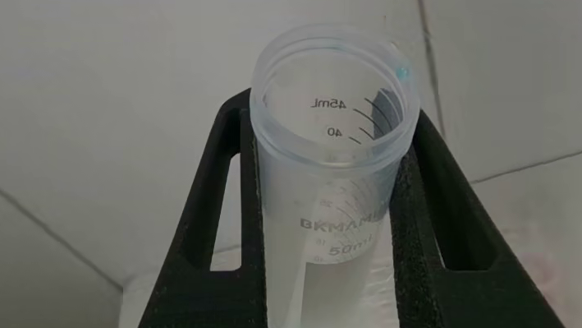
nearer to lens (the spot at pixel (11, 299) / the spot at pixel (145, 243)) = The spot at pixel (145, 243).
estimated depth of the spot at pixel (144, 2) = 34.8cm.
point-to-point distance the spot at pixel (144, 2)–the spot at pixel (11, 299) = 52.0cm.
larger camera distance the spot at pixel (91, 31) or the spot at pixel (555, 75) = The spot at pixel (555, 75).
